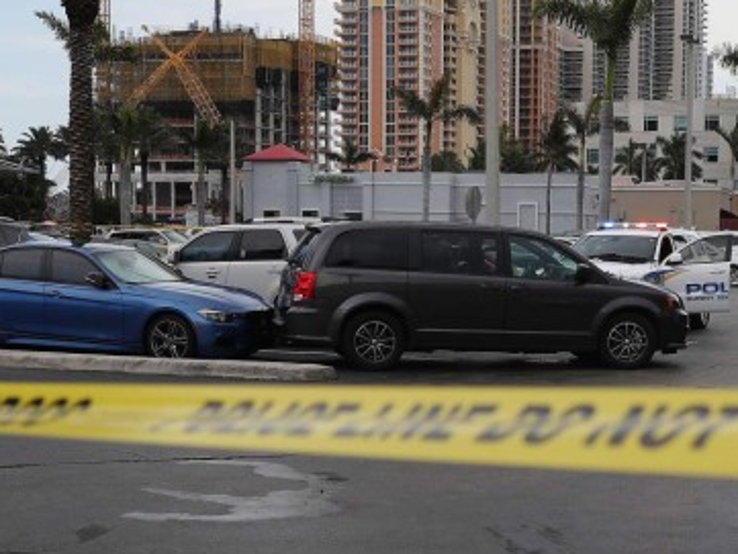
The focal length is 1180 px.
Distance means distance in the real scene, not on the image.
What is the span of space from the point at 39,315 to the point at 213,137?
2230 inches

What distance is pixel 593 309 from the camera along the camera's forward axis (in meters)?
13.7

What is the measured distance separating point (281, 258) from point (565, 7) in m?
20.5

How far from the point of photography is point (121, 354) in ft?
45.4

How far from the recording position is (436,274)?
13.6 metres

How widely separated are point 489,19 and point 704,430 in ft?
44.6

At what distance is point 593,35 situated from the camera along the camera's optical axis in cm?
3627

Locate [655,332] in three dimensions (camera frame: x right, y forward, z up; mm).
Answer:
(3413, 13878, -658)

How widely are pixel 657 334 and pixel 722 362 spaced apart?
145cm

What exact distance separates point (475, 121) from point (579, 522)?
50.7 metres

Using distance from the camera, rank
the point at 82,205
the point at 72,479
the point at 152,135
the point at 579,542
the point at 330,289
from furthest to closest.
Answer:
the point at 152,135 → the point at 82,205 → the point at 330,289 → the point at 72,479 → the point at 579,542

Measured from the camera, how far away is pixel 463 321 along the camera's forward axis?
1349 cm

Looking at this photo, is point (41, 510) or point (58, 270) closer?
point (41, 510)

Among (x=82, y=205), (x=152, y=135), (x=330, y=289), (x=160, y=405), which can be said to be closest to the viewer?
(x=160, y=405)

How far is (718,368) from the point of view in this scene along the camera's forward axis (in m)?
14.1

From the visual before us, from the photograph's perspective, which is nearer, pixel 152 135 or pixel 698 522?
pixel 698 522

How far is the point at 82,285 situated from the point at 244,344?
2.02 m

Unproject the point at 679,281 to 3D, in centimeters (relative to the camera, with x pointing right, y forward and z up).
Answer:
(494, 1849, -6)

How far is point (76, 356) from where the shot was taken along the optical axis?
13.2 metres

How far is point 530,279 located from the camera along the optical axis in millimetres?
13627

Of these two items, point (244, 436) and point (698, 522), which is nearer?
point (698, 522)

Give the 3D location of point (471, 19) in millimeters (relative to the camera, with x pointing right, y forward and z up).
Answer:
(6799, 78144, 17116)

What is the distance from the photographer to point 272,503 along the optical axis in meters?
7.27
